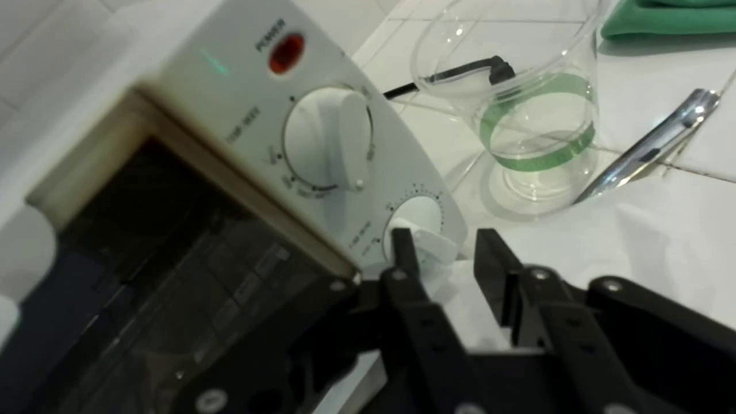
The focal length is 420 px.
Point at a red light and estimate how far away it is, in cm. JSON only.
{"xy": [287, 52], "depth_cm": 14.8}
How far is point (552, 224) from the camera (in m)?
0.23
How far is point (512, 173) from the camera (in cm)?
26.2
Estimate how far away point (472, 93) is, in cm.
19.7
